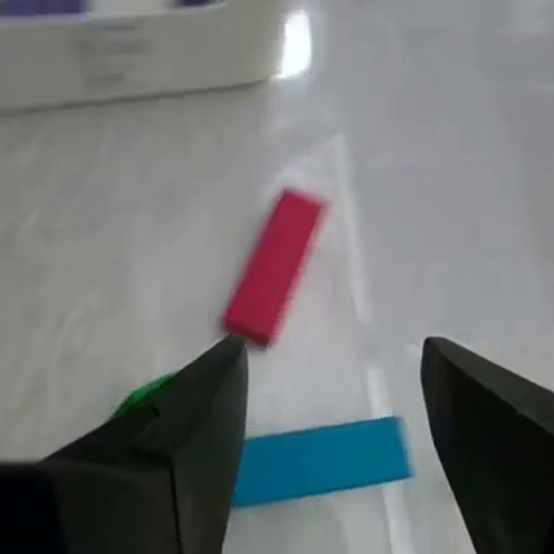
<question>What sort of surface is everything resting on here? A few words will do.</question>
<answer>a shiny, pale grey surface</answer>
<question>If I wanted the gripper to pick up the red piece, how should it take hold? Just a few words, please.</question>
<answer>across its narrow width</answer>
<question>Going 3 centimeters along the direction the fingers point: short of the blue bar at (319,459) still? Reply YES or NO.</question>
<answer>YES</answer>
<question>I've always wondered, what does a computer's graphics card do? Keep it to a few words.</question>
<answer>renders images for the display</answer>
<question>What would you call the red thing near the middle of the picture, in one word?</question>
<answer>block</answer>
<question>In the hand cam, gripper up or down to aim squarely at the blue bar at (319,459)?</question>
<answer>down</answer>
